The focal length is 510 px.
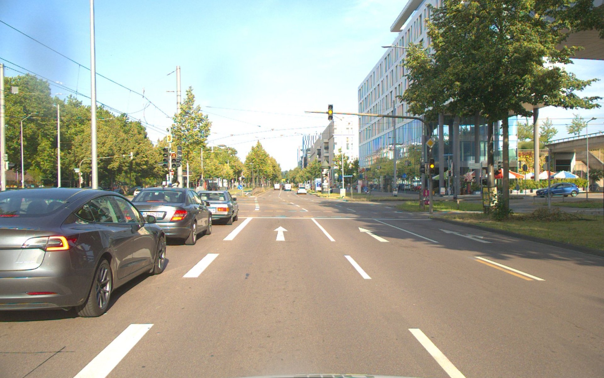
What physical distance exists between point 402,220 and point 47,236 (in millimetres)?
20308

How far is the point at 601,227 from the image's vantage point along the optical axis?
17226mm

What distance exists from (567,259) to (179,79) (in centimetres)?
2760

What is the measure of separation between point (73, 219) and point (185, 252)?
638 centimetres

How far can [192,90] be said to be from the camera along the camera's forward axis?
1244 inches

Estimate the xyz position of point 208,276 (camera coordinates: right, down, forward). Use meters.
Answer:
(-1.68, 1.47, 8.66)

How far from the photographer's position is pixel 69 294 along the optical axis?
5266mm

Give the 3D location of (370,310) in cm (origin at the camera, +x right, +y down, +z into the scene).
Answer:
(79, 148, 635)

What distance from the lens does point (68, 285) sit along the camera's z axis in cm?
519

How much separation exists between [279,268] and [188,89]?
24051 mm

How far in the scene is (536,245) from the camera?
14.0m

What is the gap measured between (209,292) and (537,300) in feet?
15.2

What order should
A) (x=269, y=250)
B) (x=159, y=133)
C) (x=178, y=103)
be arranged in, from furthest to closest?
1. (x=178, y=103)
2. (x=159, y=133)
3. (x=269, y=250)

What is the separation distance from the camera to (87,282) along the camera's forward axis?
5370mm

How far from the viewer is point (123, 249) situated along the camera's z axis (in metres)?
6.59

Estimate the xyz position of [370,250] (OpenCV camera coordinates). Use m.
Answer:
(1.57, 1.52, 12.63)

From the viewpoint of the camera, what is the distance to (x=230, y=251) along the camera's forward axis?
39.6 ft

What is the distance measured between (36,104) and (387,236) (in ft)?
211

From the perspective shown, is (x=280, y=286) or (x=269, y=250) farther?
(x=269, y=250)

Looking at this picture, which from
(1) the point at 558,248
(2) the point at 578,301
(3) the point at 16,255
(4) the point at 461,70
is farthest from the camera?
(4) the point at 461,70

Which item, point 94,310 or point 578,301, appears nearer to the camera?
point 94,310

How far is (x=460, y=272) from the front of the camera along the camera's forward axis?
9406 millimetres

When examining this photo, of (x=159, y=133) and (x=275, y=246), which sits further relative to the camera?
(x=159, y=133)
